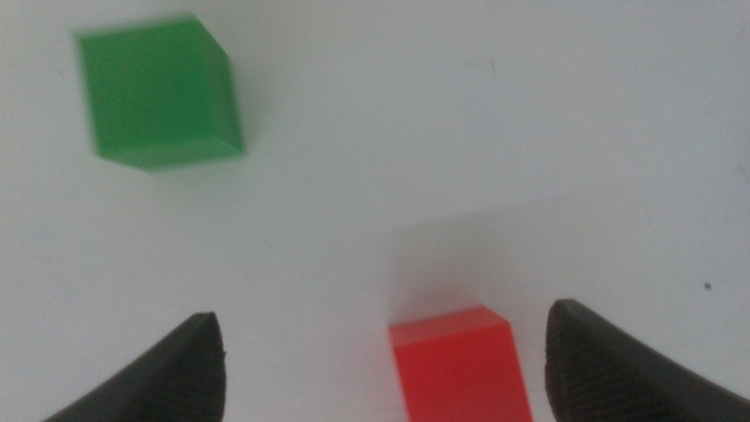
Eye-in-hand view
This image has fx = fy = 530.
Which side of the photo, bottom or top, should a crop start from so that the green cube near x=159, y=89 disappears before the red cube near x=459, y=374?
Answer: top
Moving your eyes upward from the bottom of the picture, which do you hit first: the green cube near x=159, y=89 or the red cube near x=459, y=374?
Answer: the red cube
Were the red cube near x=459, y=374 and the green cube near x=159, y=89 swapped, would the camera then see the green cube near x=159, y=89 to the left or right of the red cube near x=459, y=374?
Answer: right
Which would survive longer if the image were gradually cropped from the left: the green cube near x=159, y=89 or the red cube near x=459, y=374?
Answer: the red cube
